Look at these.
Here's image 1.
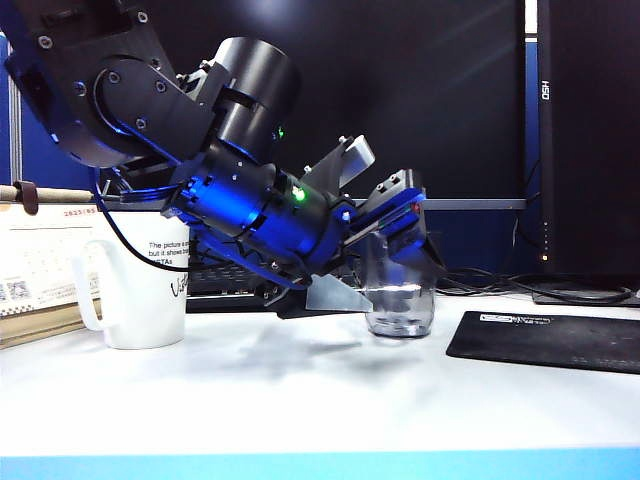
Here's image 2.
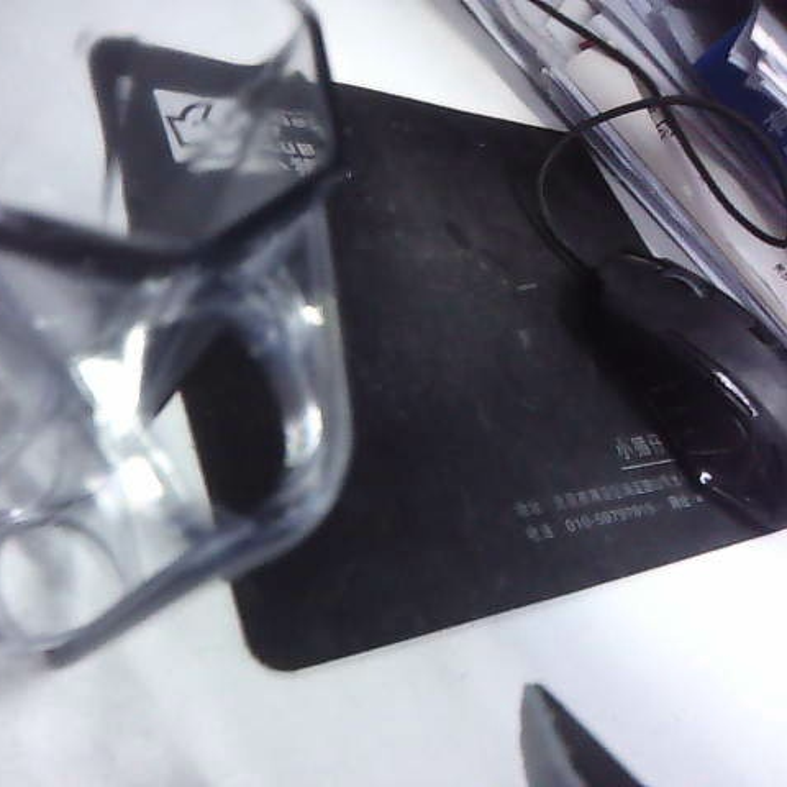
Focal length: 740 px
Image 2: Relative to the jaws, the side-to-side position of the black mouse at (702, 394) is 5.8 inches right.
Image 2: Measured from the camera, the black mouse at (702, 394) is 10.4 inches away.
